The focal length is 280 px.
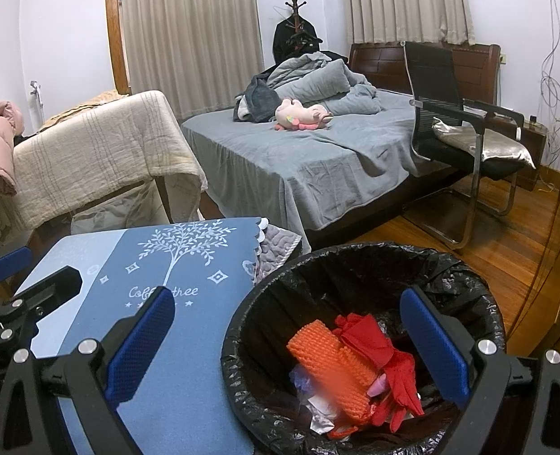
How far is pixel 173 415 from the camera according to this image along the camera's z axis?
240mm

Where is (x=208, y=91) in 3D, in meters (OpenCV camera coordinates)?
(-0.746, -1.392, 2.528)

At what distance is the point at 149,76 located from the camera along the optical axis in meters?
2.147

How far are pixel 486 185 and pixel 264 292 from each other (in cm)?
190.2

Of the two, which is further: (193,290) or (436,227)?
(436,227)

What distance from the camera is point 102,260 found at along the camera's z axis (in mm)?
503

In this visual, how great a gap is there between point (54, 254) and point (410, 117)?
1772mm

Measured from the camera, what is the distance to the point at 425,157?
115.0cm

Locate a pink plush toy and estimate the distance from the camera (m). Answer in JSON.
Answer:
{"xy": [301, 114], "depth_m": 1.271}

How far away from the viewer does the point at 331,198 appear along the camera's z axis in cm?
106.9

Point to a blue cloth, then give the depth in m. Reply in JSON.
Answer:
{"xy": [179, 360], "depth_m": 0.305}

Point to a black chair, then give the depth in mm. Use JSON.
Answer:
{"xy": [458, 130], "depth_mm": 1068}

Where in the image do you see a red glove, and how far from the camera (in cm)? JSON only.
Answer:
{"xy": [391, 373], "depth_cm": 30.5}

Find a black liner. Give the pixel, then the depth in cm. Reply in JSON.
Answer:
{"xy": [458, 279], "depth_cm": 31.6}

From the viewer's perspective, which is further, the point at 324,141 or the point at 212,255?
the point at 324,141

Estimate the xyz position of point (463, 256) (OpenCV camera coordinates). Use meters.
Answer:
(0.831, 0.141, 1.049)

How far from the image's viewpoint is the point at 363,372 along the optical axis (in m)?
0.318

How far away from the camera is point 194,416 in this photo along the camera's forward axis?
240mm

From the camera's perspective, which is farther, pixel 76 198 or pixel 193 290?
pixel 76 198

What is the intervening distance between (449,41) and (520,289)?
2105mm

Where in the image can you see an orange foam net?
(332, 364)

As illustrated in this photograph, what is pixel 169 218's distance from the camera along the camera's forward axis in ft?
3.152

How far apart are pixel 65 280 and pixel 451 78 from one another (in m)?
1.650
